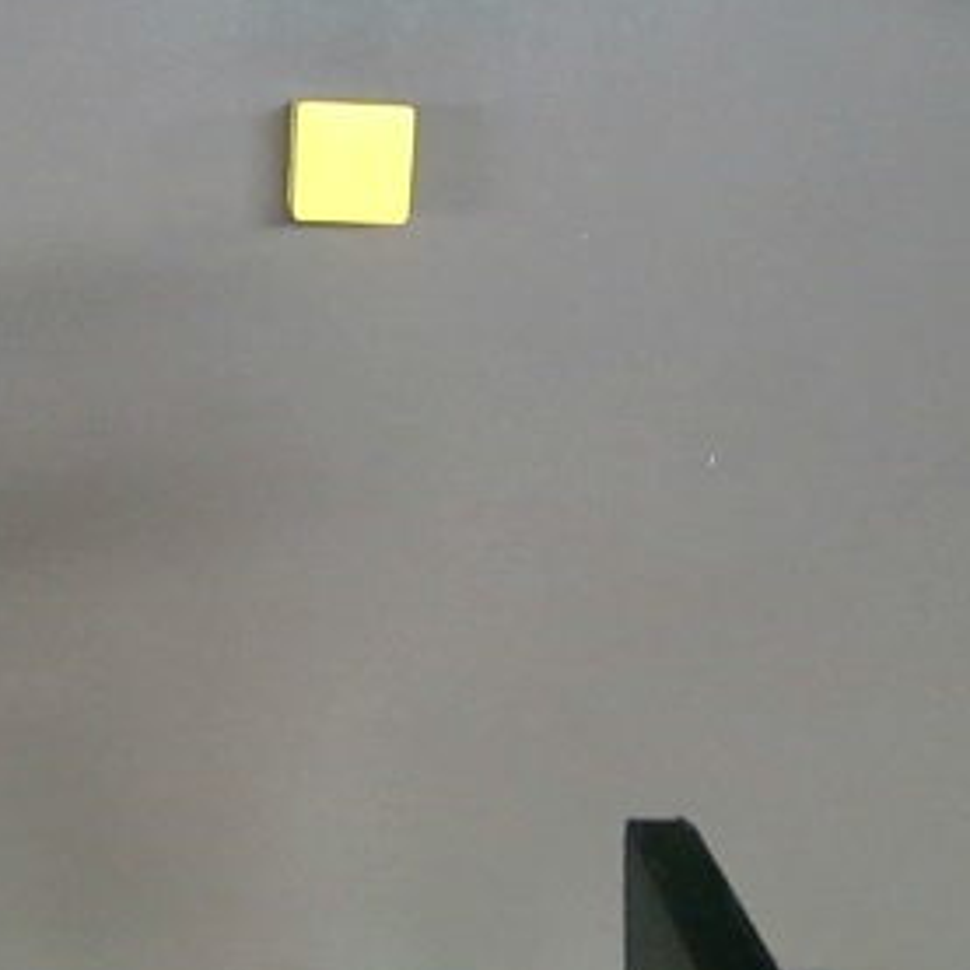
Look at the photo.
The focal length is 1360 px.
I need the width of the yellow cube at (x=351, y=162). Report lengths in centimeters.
5.5
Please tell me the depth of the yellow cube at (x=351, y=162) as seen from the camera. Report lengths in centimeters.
57.5
